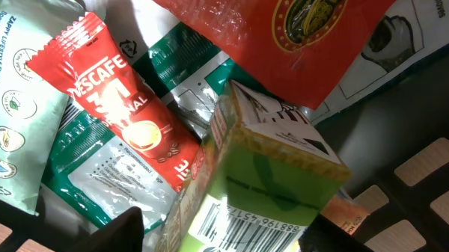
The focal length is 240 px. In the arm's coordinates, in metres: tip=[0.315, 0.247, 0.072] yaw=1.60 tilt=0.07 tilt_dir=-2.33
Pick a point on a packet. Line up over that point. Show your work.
Packet: at (21, 105)
Going straight down, the gripper lands at: (216, 220)
Error right in the picture ≈ -0.088 m
Error up in the picture ≈ 0.038 m
Picture right, in the arm's axes = (cos(yaw), sin(yaw)) = (cos(1.60), sin(1.60)) = (-0.029, 1.000)
Picture up, in the arm's axes = (-sin(yaw), cos(yaw)) = (-1.000, -0.029)
Move = error right * picture right + error up * picture up = -0.088 * (-0.029, 1.000) + 0.038 * (-1.000, -0.029) = (-0.035, -0.089) m
New position = tip + move = (0.315, 0.247) + (-0.035, -0.089) = (0.280, 0.158) m
Distance to move = sqrt((-0.035)^2 + (-0.089)^2) = 0.096 m
Lined up before the move (within 0.02 m)? 0.096 >= 0.02, so no
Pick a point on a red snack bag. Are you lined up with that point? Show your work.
Red snack bag: at (79, 63)
Going straight down, the gripper lands at: (216, 220)
Error right in the picture ≈ -0.055 m
Error up in the picture ≈ 0.057 m
Picture right, in the arm's axes = (cos(yaw), sin(yaw)) = (cos(1.60), sin(1.60)) = (-0.029, 1.000)
Picture up, in the arm's axes = (-sin(yaw), cos(yaw)) = (-1.000, -0.029)
Move = error right * picture right + error up * picture up = -0.055 * (-0.029, 1.000) + 0.057 * (-1.000, -0.029) = (-0.055, -0.057) m
New position = tip + move = (0.315, 0.247) + (-0.055, -0.057) = (0.260, 0.190) m
Distance to move = sqrt((-0.055)^2 + (-0.057)^2) = 0.079 m
Lined up (within 0.02 m)? 0.079 >= 0.02, so no
